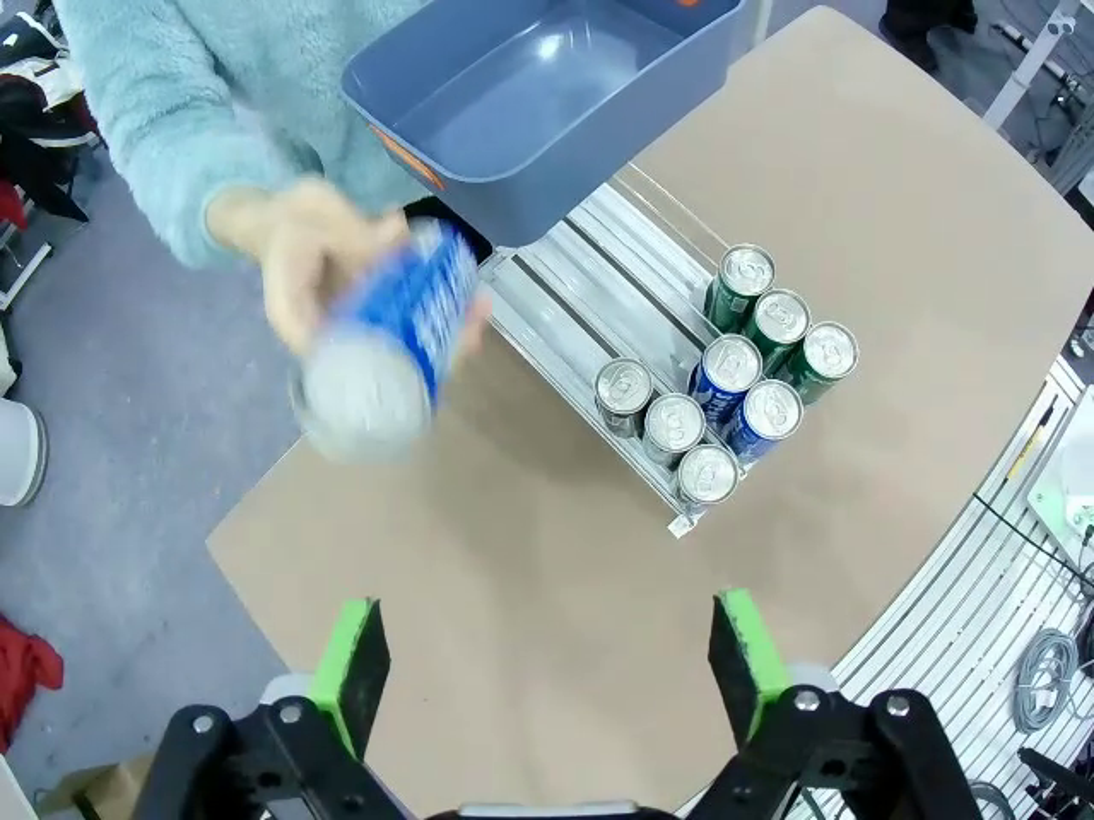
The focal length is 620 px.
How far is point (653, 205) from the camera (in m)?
0.699
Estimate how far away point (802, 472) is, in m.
0.620
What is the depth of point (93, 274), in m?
1.901
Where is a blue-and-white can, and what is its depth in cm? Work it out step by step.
Pixel: (770, 414)
Edges: (743, 402), (781, 440)
Size in pixels = √((781 - 743)² + (440 - 402)²) = 54 px
Actual size ≈ 4.5 cm
Depth = focal length × actual size / size in pixels = 620 × 4.5 / 54 = 51.7 cm
